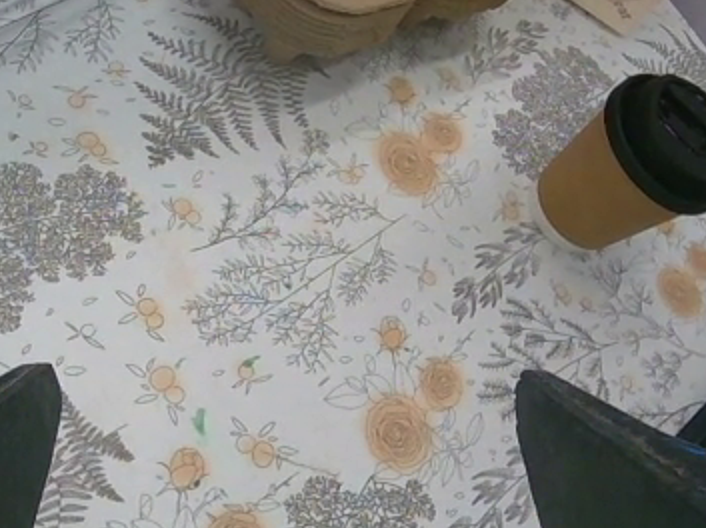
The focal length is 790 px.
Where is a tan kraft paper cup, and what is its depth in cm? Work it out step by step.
Pixel: (631, 173)
Opposite edges: (585, 127), (680, 213)
Size in pixels = √((680 − 585)² + (213 − 127)²) = 128 px
Physical size ≈ 7.3 cm
Depth = focal length × physical size ÷ size in pixels = 790 × 7.3 ÷ 128 = 45.1 cm
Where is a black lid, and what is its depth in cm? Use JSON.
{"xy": [671, 135], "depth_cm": 42.6}
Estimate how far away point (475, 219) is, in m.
0.495
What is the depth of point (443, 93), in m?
0.527
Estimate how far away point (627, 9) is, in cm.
60.6
